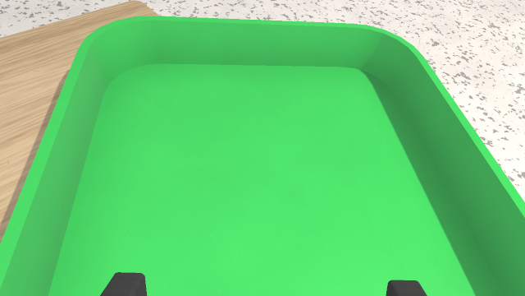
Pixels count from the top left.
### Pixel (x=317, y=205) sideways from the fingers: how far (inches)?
1.3 in right

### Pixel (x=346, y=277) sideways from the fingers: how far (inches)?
1.9 in right

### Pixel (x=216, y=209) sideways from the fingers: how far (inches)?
1.4 in left

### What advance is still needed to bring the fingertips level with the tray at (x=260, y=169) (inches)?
about 6.1 in

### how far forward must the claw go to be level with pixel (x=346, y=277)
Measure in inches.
about 3.8 in

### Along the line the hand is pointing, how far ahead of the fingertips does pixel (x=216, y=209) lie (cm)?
about 12.5 cm

